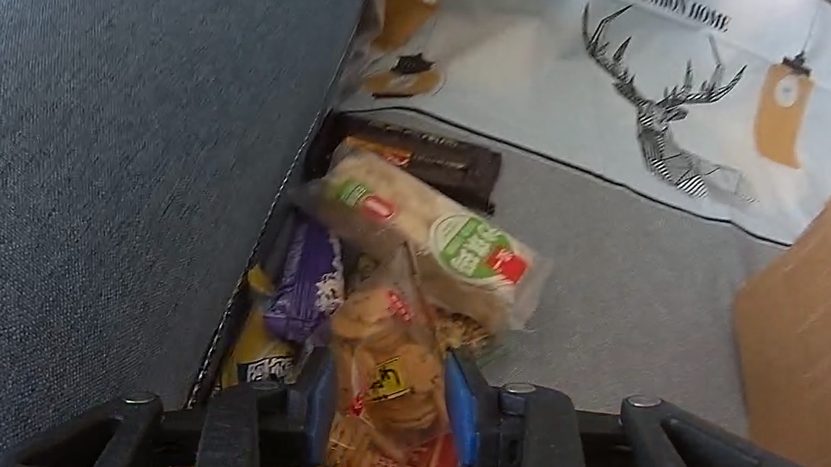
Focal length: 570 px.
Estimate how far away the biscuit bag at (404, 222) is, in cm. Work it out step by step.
Actual span ≈ 11.8 cm
Endpoints: (329, 171), (533, 309)
Span in the image = sqrt((533 - 329)^2 + (309 - 171)^2) = 246 px
Distance from the camera = focal length * actual span / span in the image = 570 * 11.8 / 246 = 27.3 cm
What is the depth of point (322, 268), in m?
0.262
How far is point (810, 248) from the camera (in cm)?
27.7
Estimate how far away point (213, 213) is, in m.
0.181
